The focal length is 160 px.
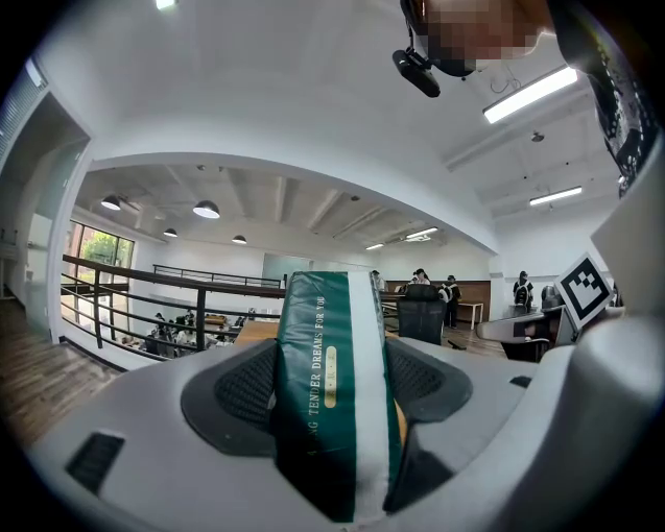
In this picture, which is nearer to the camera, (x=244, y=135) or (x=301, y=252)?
(x=244, y=135)

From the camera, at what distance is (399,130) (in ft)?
6.38

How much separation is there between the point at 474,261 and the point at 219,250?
887.3cm

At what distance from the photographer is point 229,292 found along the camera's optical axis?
112.2cm

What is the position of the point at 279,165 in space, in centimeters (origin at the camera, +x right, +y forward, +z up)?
(-50.2, 129.2, 95.4)

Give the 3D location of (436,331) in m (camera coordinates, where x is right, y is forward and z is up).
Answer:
(0.995, 1.288, -0.627)

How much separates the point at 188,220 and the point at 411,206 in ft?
23.91

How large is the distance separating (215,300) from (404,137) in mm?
7089

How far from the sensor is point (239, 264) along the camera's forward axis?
221.15 inches

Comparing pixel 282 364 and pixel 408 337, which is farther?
pixel 408 337

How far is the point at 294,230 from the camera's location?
636.9 centimetres

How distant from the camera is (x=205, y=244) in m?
5.08

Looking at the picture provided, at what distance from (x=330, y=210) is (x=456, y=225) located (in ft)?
12.70

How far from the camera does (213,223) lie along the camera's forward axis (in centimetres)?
512.3

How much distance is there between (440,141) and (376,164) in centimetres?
163.8

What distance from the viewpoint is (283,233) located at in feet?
20.31

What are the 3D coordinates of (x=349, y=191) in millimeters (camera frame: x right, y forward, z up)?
(189, 1667, 843)

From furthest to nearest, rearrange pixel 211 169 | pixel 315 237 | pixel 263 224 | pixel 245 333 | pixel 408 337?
pixel 315 237, pixel 263 224, pixel 211 169, pixel 408 337, pixel 245 333

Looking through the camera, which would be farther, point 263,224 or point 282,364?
point 263,224

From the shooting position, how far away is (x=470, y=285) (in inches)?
157.21

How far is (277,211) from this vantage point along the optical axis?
5407 millimetres

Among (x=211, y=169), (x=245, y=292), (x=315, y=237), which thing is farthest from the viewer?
(x=315, y=237)

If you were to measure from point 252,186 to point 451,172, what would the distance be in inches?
195.72
